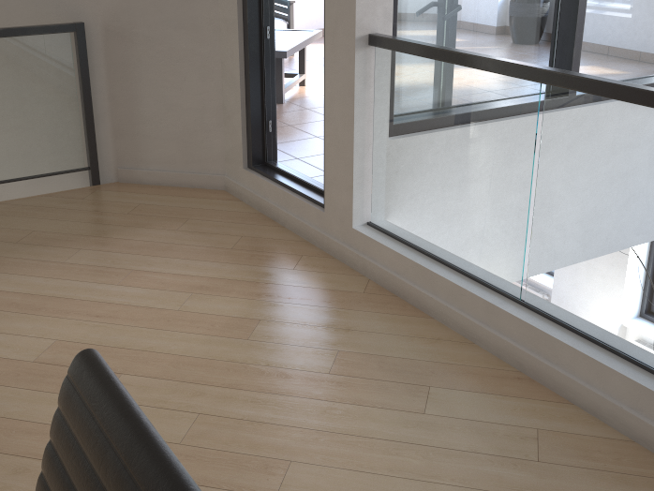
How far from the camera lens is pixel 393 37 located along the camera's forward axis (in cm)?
353

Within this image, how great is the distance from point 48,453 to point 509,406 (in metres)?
1.97

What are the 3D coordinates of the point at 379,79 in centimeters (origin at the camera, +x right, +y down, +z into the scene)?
(23, -74, 369)

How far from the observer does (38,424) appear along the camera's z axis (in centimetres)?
278

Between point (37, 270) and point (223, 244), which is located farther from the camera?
point (223, 244)

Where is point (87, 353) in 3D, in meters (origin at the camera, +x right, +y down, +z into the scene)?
(-0.36, 0.16, 1.24)

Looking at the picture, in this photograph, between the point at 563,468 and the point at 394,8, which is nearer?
the point at 563,468

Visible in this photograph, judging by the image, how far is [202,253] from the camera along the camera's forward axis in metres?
4.17

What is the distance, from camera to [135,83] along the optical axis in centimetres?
499

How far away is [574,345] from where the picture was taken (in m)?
2.91

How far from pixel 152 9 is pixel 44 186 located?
143 cm

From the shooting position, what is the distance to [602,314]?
9.42 ft

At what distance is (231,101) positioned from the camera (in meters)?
4.80

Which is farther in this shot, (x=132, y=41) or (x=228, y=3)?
(x=132, y=41)

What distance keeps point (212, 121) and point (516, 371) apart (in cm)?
261

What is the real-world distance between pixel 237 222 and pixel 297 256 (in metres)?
0.59

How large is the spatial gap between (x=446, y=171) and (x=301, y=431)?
1271 millimetres

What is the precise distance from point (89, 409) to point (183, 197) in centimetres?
389

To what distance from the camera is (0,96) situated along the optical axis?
473 cm

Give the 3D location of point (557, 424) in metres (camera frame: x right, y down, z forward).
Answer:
(0.77, 0.60, 2.81)

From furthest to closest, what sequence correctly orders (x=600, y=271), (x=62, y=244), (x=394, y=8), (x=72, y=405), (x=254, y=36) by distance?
(x=254, y=36) → (x=62, y=244) → (x=394, y=8) → (x=600, y=271) → (x=72, y=405)

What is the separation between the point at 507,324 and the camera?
3.16 meters

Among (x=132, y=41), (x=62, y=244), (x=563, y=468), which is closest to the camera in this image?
(x=563, y=468)
